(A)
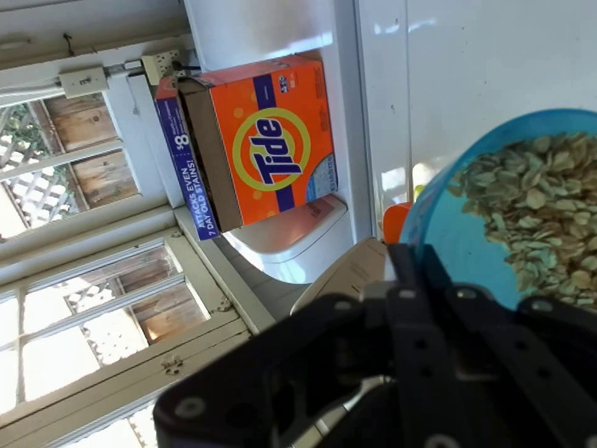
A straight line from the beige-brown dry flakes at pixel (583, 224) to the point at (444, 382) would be 124 mm long.
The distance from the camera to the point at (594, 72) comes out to 338 mm.
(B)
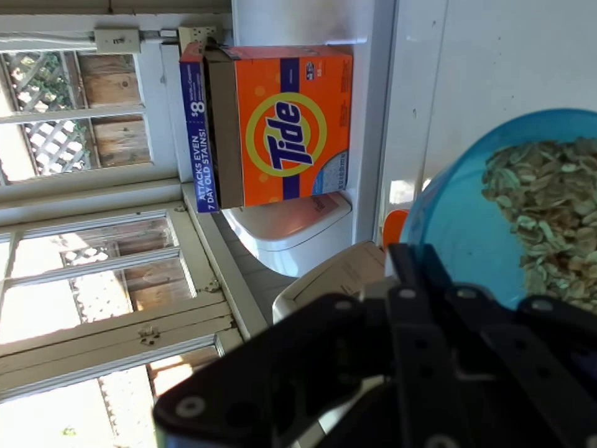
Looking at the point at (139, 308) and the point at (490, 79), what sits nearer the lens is the point at (490, 79).
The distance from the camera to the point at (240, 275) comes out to 1132 mm.
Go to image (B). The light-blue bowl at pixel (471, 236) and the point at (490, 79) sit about 316 mm from each other.
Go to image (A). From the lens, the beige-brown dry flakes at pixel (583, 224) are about 170 mm away.
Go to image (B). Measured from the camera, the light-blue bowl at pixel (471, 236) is 185 mm away.
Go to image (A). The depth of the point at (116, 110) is 1375 mm.
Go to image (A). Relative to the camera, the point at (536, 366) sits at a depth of 88 mm.
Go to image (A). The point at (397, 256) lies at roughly 154 mm from the camera.
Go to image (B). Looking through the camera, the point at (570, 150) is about 170 mm away.
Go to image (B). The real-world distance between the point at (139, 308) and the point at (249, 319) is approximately 399 mm.
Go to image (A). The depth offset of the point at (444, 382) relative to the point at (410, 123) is -476 mm.
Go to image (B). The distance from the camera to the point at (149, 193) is 1474 mm.
